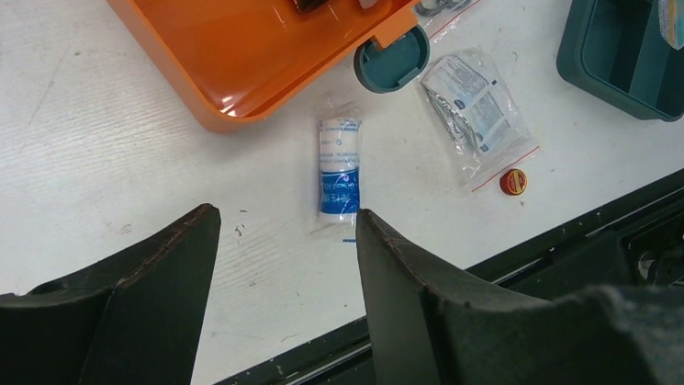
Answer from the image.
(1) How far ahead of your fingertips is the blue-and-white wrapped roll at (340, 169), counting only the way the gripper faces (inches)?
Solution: roughly 4.5 inches
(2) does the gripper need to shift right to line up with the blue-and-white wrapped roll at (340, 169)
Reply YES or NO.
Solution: YES
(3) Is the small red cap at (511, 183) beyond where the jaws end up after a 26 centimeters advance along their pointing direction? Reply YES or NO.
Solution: NO
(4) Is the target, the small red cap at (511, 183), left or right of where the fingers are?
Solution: right
